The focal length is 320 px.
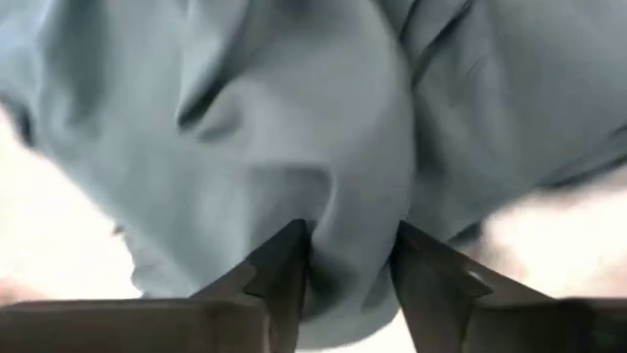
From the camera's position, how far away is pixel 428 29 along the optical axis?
100 millimetres

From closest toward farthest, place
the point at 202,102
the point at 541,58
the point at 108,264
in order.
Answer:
1. the point at 541,58
2. the point at 202,102
3. the point at 108,264

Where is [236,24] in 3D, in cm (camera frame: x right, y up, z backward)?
(-2.6, 5.0, -10.6)

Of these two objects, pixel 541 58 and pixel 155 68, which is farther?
pixel 155 68

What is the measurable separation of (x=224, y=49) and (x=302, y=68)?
0.028 meters

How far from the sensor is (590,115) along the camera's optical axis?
8.2 centimetres

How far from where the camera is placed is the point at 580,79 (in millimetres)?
84

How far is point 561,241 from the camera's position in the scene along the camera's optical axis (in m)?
0.095

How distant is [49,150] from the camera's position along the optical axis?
0.155 meters

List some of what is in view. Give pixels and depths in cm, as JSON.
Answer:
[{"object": "teal cloth", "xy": [293, 147], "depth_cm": 9.9}]

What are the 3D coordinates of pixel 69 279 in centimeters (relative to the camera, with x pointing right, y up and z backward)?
(-18.4, -7.8, -23.9)

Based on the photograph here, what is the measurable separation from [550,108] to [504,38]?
24mm

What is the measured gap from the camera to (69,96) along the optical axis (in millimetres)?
154

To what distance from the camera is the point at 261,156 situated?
0.107m

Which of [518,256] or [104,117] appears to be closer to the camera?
[518,256]

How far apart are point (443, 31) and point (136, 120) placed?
131mm

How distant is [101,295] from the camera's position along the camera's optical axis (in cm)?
22.2

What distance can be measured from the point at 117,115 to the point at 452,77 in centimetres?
14.4
